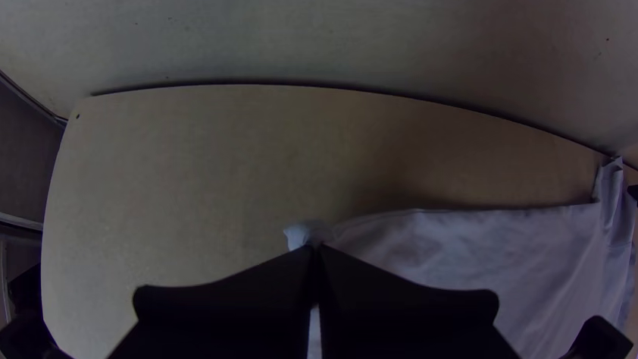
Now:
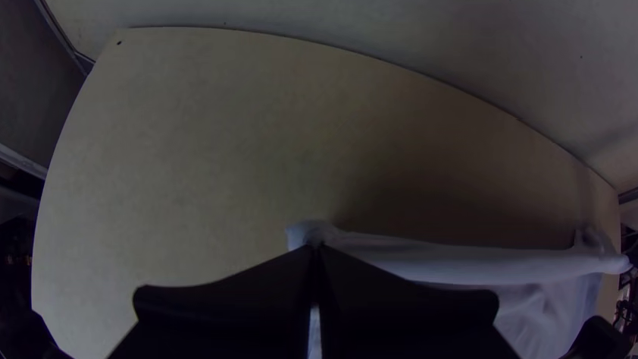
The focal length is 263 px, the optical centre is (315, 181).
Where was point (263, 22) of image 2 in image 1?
[199, 70]
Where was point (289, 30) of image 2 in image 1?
[229, 72]
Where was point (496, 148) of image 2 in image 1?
[505, 176]
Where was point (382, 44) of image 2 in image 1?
[339, 66]
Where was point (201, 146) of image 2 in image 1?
[147, 233]
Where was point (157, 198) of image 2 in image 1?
[120, 284]
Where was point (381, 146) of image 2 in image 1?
[338, 213]
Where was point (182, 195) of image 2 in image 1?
[138, 283]
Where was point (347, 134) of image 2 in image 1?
[293, 205]
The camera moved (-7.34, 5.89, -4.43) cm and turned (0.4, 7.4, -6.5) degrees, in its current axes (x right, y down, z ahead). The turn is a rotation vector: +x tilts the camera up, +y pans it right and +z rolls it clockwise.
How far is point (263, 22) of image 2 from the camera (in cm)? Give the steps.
Match in image 1: (199, 70)
Lens distortion: too large to triangulate
Estimated depth ≈ 26.2 cm
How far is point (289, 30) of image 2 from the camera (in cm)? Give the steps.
Match in image 1: (229, 72)
Lens distortion: too large to triangulate
Estimated depth ≈ 27.3 cm
